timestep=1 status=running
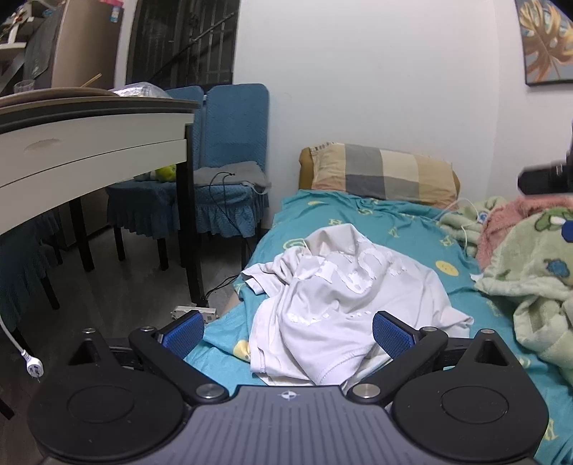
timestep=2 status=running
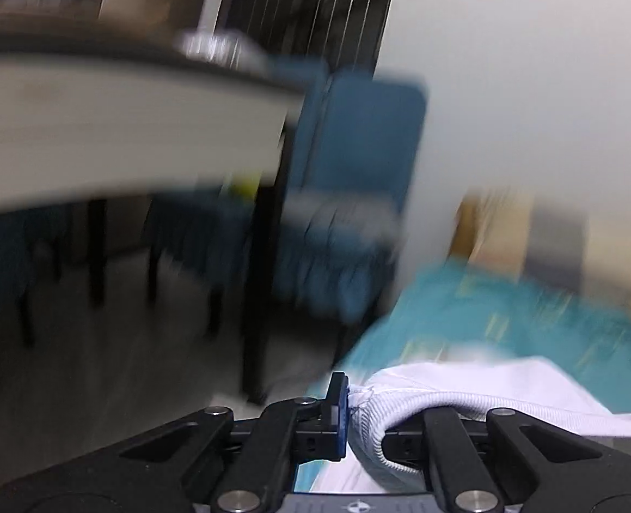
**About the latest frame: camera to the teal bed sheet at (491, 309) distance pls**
About 760 millimetres

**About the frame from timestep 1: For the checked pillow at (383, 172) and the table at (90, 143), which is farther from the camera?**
The checked pillow

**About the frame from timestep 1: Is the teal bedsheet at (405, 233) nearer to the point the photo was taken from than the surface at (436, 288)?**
No

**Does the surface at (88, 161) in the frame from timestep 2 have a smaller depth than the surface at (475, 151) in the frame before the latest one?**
Yes

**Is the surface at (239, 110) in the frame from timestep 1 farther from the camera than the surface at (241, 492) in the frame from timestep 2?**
Yes

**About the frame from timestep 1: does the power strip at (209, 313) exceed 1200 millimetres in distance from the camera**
No

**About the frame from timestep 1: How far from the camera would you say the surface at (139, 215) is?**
About 1108 millimetres

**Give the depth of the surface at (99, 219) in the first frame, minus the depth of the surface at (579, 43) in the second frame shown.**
463 millimetres

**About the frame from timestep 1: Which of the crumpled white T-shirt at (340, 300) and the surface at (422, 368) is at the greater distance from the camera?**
The crumpled white T-shirt at (340, 300)

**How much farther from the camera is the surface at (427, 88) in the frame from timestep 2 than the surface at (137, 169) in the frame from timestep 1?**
743 millimetres

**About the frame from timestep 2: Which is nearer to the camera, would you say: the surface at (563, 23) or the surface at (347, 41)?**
The surface at (563, 23)

